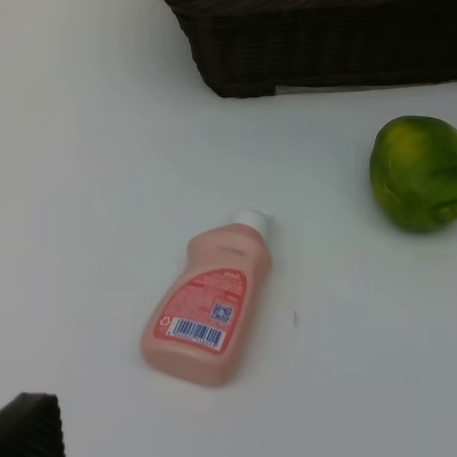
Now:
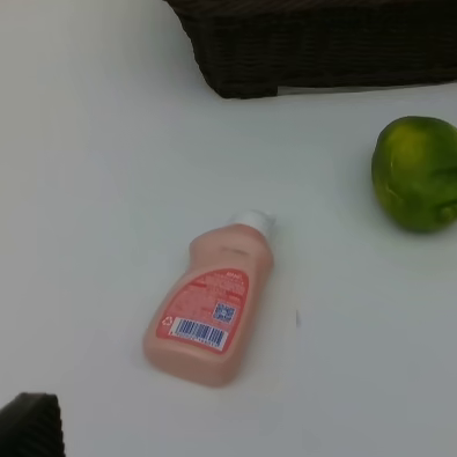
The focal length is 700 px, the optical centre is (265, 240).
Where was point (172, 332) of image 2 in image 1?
[170, 332]
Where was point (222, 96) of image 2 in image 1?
[220, 95]
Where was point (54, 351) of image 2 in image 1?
[52, 351]
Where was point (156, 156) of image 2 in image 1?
[154, 156]
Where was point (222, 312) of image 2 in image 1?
[220, 312]
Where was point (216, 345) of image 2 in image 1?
[214, 345]
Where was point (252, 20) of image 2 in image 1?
[250, 19]
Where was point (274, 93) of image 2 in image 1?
[272, 92]
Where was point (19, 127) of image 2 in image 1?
[16, 127]
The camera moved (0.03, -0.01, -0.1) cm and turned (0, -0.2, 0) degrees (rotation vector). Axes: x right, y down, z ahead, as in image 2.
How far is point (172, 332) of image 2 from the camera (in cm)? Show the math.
In image 1: (170, 332)
Lens distortion: small
Corrected for the turn = (170, 332) rotated by (0, 0.2, 0) degrees = (172, 332)
Shift in x = 172 − 172 = 0 px, too small to triangulate
Estimated depth ≈ 37.1 cm
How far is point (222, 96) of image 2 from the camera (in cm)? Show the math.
In image 1: (220, 95)
Lens distortion: small
Corrected for the turn = (220, 95) rotated by (0, 0.2, 0) degrees = (222, 95)
Shift in y = 95 − 96 = -1 px, too small to triangulate
Estimated depth ≈ 52.7 cm
